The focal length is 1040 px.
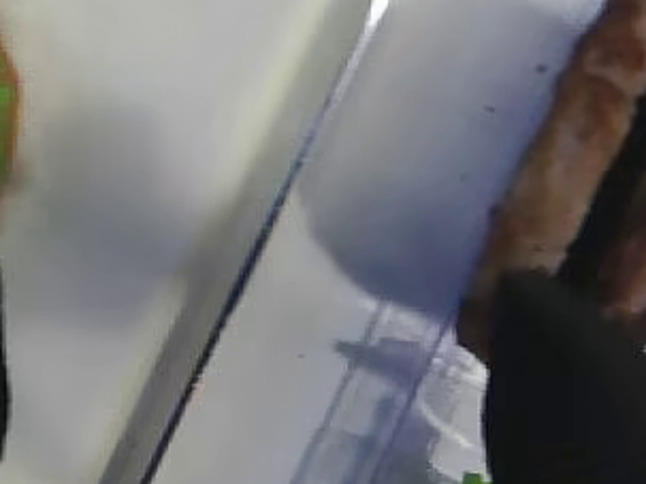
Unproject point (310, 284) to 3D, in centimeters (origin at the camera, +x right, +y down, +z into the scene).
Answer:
(-0.4, 1.2, 29.6)

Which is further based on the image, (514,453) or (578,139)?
(578,139)

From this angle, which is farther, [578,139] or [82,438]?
[82,438]

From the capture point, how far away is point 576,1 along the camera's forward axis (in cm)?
28.0

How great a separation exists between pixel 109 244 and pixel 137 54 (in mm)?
55

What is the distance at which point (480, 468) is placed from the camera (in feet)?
0.973

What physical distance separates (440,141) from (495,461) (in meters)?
0.172

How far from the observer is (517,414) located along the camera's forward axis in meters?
0.115

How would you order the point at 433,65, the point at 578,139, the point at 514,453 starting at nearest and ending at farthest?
the point at 514,453 → the point at 578,139 → the point at 433,65

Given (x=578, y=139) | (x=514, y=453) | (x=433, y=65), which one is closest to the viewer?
(x=514, y=453)

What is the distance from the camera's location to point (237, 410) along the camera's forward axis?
301mm

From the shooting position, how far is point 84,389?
0.303 m

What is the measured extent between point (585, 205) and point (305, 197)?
114mm

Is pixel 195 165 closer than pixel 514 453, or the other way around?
pixel 514 453

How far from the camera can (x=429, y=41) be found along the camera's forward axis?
0.285 meters

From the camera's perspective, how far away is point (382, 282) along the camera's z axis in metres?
0.293

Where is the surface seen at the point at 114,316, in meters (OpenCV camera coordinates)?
(-0.060, 0.021, 0.300)

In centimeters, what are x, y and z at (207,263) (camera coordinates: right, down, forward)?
(-3.3, 0.6, 29.6)

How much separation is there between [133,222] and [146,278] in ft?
0.053

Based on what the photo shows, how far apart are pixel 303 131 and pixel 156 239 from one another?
0.172ft

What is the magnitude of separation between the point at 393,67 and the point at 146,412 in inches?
4.72

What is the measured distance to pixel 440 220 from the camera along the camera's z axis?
0.951ft

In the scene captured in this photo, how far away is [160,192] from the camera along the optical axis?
29.5 cm
